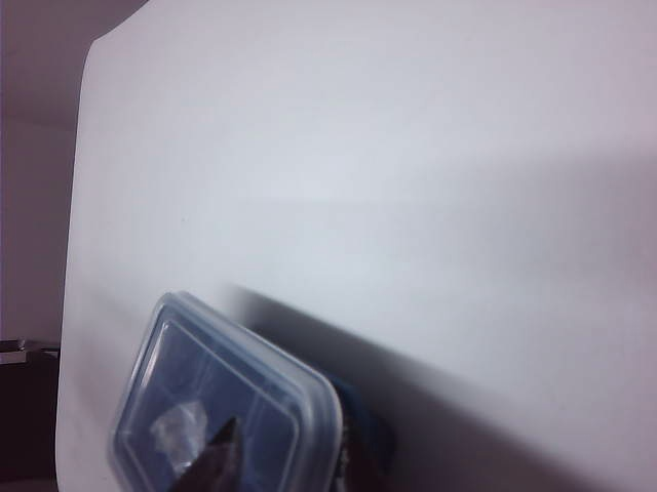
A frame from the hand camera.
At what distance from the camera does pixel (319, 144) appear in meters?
around 0.175 meters
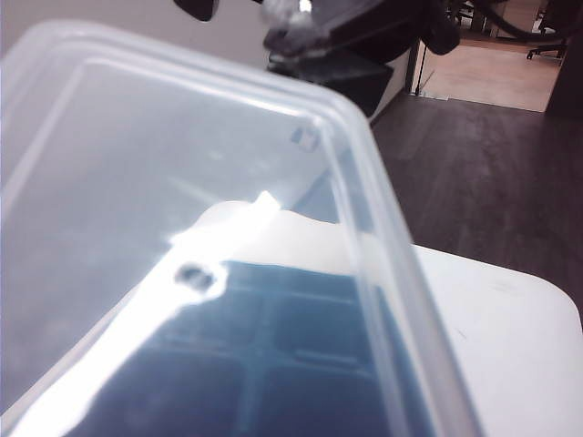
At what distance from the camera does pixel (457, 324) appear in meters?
around 0.408 meters
